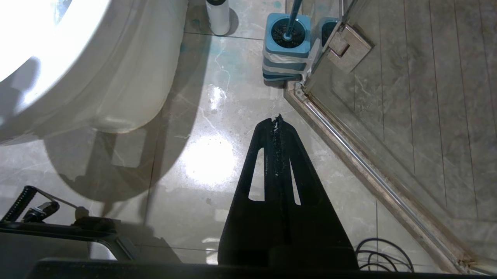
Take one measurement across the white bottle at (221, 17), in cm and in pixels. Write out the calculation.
Actual size ≈ 5.6 cm
Edges: (208, 18), (229, 17)
Apparent size = √((229 − 208)² + (18 − 17)²) = 21 px
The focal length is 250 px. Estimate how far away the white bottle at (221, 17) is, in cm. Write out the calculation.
Distance from the camera = focal length × actual size ÷ apparent size = 250 × 5.6 ÷ 21 = 66.7 cm
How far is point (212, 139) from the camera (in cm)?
64.9
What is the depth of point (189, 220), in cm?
60.0
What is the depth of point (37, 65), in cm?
24.8
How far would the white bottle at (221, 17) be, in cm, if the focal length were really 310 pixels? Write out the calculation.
Distance from the camera = focal length × actual size ÷ apparent size = 310 × 5.6 ÷ 21 = 82.7 cm
